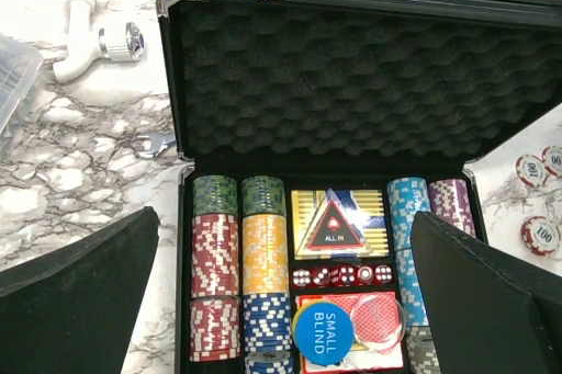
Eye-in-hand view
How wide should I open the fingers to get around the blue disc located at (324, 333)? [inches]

1.9 inches.

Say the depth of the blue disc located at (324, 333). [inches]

14.1 inches.

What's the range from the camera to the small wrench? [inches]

16.8 inches.

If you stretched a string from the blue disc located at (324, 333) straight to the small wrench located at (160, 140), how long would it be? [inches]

9.4 inches.

